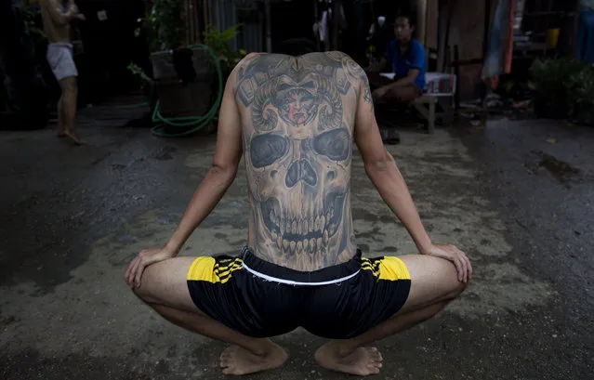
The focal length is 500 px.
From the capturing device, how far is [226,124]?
2000 mm

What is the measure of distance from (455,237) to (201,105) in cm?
437

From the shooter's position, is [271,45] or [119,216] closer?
[119,216]

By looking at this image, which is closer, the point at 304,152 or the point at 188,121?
the point at 304,152

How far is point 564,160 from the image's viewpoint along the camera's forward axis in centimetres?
547

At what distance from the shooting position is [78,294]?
2803mm

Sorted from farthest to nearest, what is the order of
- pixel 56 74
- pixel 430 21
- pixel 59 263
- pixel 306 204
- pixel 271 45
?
pixel 271 45 > pixel 430 21 > pixel 56 74 > pixel 59 263 > pixel 306 204

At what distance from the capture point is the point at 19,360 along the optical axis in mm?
2273

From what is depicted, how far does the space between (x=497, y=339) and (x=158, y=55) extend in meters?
5.65

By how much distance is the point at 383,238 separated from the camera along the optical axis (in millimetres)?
3471

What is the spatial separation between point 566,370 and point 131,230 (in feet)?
9.48

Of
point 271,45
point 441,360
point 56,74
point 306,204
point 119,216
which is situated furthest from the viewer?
point 271,45

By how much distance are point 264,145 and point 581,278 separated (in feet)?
7.20

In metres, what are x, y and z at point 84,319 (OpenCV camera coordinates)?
(-1.10, 0.67, 2.57)

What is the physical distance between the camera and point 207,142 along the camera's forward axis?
6531 millimetres

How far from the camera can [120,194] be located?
15.0ft

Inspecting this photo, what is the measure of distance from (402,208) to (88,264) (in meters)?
2.15

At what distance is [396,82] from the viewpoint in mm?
6805

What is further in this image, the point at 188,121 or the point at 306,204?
the point at 188,121

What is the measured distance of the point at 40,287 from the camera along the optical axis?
290cm

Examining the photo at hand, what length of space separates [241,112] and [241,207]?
2226 mm

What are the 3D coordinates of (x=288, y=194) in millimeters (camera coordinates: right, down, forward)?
(-30, 17, 1789)

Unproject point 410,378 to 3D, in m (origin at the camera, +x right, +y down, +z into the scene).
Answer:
(0.48, 0.80, 2.12)
